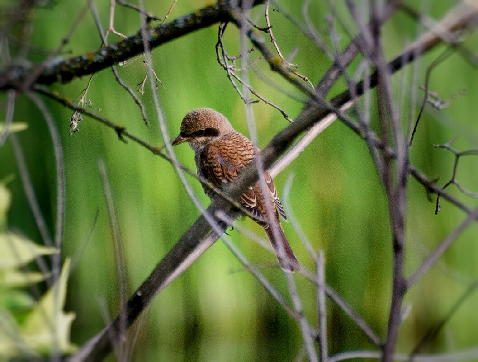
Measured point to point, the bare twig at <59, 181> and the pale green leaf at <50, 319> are 112 mm apart.
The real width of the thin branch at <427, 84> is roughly 3 mm.
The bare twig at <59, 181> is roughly 6 mm across.
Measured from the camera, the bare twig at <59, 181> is 594 mm away.
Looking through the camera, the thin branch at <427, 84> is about 605 mm away.
